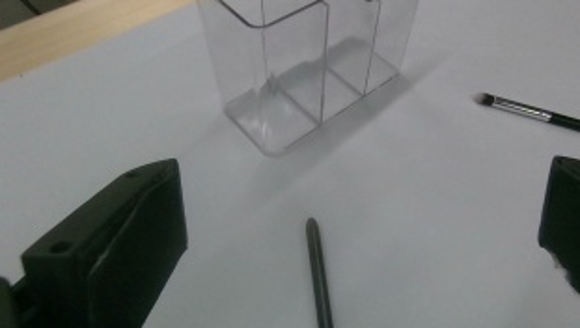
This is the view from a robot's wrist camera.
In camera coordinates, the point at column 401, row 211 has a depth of 9.3 in.
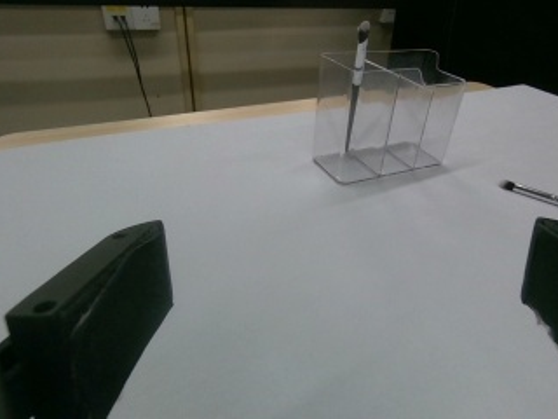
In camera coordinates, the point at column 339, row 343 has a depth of 7.9 in.
